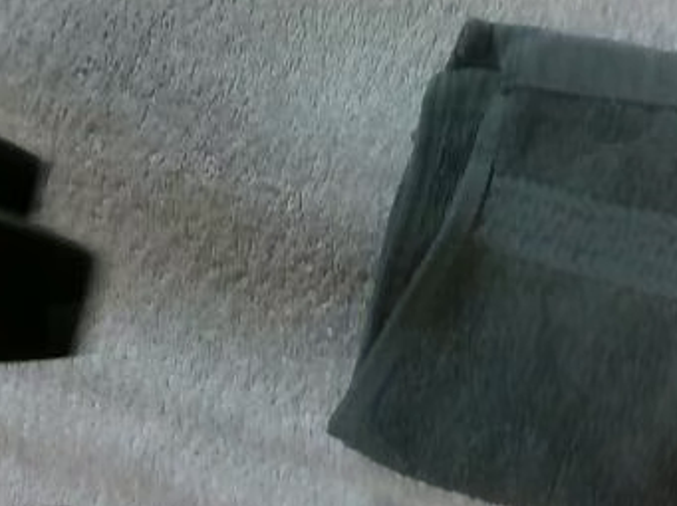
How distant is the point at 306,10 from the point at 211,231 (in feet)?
0.292

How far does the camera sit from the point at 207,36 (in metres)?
0.465

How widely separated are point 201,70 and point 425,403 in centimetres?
16.0

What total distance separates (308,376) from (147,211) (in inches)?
3.68

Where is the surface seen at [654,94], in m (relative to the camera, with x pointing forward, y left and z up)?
(0.385, -0.101, 0.051)

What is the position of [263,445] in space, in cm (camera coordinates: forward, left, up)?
(41.2, 2.6, -6.6)

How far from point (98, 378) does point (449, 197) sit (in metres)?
0.146

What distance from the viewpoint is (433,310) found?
0.394m

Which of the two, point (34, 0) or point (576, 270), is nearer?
point (576, 270)

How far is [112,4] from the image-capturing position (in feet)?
1.595

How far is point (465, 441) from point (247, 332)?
9.1 centimetres

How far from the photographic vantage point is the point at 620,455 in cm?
36.0

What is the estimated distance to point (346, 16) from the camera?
17.45 inches

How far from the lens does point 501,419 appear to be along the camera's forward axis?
0.378m

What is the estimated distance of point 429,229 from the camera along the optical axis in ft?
1.316

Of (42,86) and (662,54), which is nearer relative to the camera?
(662,54)

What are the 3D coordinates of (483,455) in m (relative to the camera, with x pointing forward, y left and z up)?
(0.377, -0.045, -0.064)

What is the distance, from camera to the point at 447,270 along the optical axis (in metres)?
0.397

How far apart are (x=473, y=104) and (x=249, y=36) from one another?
0.098 m

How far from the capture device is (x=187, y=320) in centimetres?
43.6

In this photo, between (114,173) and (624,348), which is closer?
(624,348)
